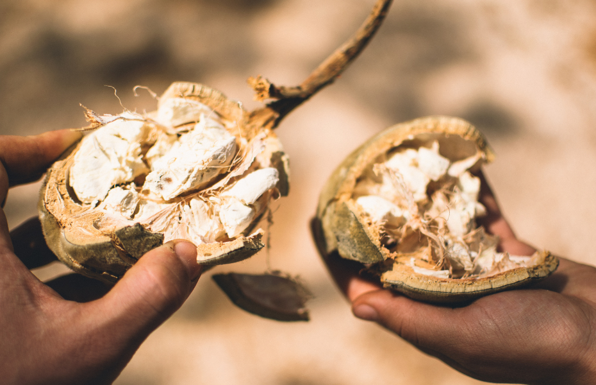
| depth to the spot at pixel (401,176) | 8.8 inches |
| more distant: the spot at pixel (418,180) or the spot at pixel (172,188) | the spot at pixel (418,180) |
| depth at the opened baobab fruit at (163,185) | 7.6 inches |
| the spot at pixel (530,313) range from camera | 7.9 inches |
